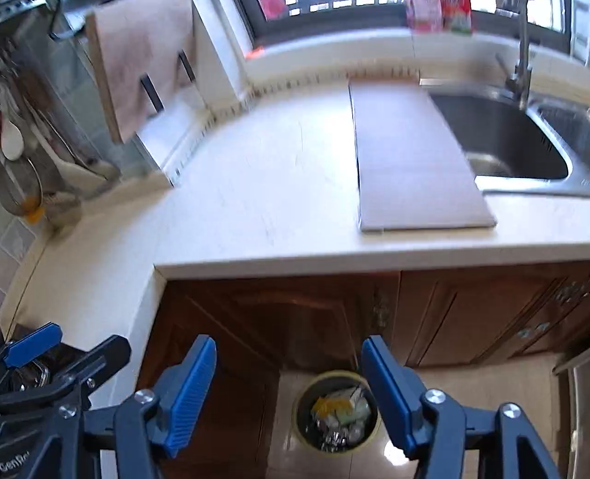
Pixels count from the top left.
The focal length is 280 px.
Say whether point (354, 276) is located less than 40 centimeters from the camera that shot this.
Yes.
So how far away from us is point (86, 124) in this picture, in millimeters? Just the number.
387
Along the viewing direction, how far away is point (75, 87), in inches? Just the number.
12.7
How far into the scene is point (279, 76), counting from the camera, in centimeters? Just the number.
64.8
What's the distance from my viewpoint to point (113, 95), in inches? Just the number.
11.9
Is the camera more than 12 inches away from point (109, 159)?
Yes.
